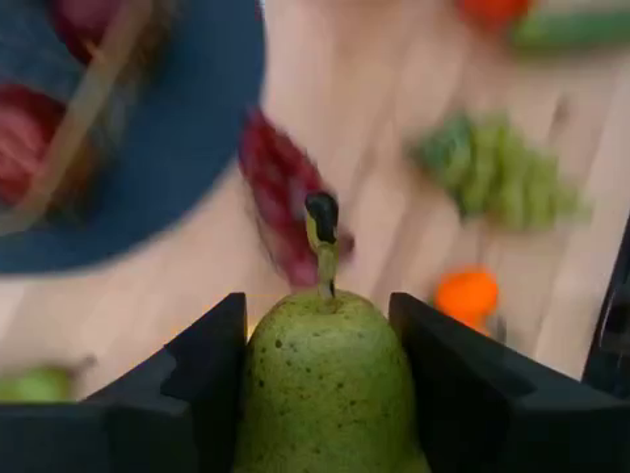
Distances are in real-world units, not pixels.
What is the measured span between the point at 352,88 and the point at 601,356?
296mm

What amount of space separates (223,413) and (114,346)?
258mm

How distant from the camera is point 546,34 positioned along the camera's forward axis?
0.370 meters

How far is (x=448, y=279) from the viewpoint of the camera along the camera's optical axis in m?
0.319

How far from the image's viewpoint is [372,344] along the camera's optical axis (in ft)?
0.278

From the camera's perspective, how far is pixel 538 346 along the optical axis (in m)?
0.354

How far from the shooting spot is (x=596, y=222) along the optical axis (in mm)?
384

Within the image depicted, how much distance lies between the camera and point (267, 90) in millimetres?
351

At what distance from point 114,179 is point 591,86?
42.5 cm

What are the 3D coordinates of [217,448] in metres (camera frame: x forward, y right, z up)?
(0.074, -0.017, -0.038)

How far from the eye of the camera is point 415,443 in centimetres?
8.6

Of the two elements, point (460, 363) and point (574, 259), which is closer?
point (460, 363)

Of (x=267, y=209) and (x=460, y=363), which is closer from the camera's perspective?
(x=460, y=363)

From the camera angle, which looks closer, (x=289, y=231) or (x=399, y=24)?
(x=289, y=231)

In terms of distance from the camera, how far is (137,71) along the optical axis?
0.285 m

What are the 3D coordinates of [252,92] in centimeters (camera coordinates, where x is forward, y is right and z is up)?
(34.6, -5.2, 11.8)

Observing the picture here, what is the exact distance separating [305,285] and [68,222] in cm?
18.2
